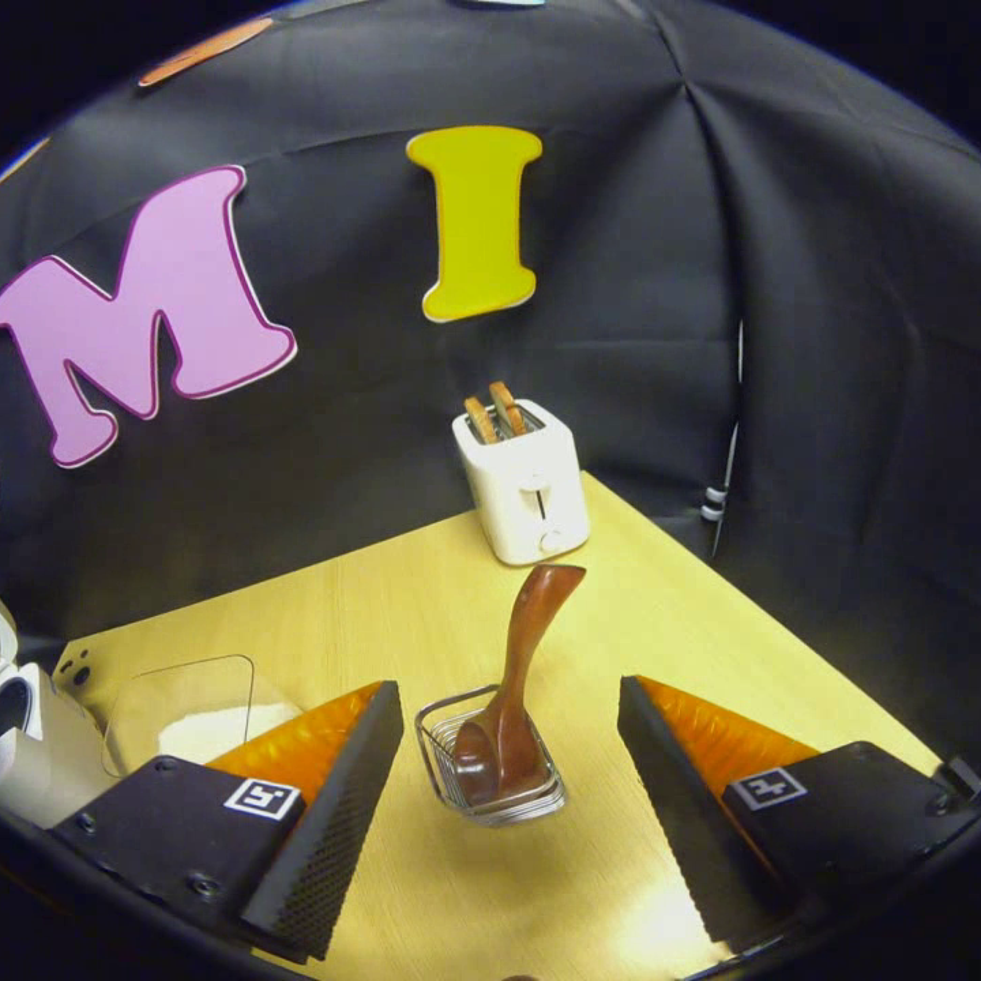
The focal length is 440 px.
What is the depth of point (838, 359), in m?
0.380
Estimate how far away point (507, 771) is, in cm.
21.0
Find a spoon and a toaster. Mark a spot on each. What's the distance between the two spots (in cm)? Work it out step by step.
Spoon: pixel (517, 695), depth ≈ 23.9 cm
Toaster: pixel (523, 484), depth ≈ 46.1 cm
Difference across the image ≈ 15.4 cm
Depth difference = 46.1 - 23.9 = 22.2 cm
Total distance = √(difference across the image² + depth difference²) = √(15.4² + 22.2²) = 27.0 cm
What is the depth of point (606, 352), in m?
0.563
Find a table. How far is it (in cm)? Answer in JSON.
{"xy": [707, 627], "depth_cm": 37.3}
